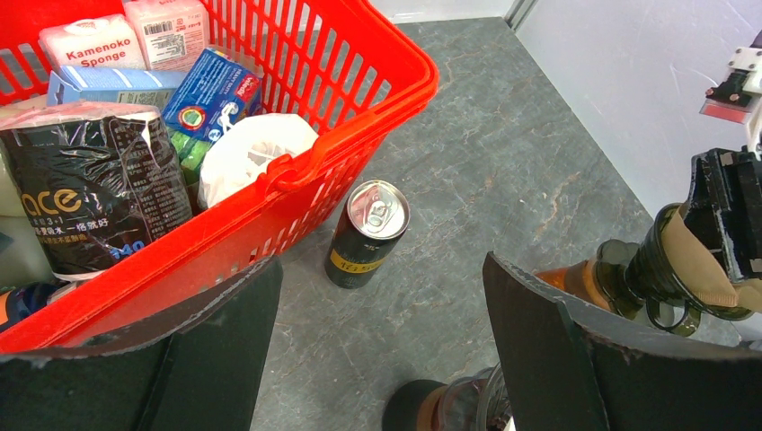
Operator: In the real world, how wide is the black can at pixel (374, 220) in centimeters?
Robot: About 5.0 centimetres.
Operator: How far is it from the red basket at pixel (401, 74) over to the brown paper coffee filter at pixel (699, 271) in centimeters?
Robot: About 27.7 centimetres.
